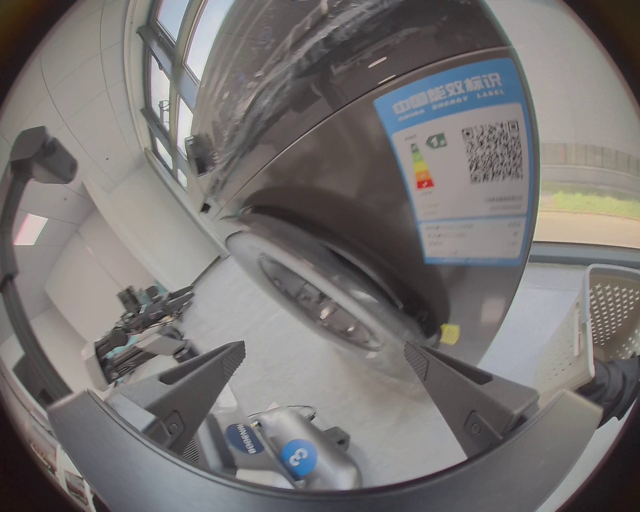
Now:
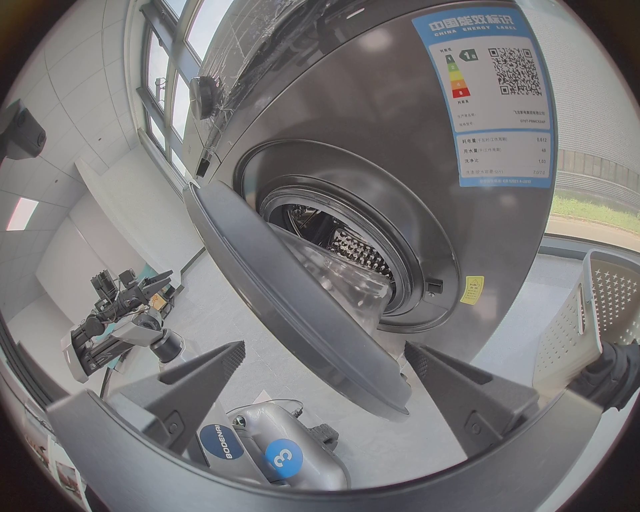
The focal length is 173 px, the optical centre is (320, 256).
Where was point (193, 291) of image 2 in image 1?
[202, 307]
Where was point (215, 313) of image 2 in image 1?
[223, 329]
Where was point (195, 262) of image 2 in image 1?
[203, 278]
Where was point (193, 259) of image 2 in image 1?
[201, 275]
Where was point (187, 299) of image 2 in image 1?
[196, 314]
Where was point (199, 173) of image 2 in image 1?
[203, 210]
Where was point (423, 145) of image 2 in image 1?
[389, 229]
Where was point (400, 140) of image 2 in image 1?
[368, 223]
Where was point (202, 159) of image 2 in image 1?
[204, 203]
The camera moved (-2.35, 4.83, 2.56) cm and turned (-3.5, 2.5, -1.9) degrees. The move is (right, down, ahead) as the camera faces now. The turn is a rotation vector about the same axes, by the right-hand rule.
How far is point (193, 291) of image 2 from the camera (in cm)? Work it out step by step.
Same point in image 1: (202, 307)
Lens distortion: too large to triangulate
Depth by eye ≈ 206.4 cm
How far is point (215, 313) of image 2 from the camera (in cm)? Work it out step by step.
Same point in image 1: (223, 329)
Lens distortion: too large to triangulate
Depth by eye ≈ 136.3 cm
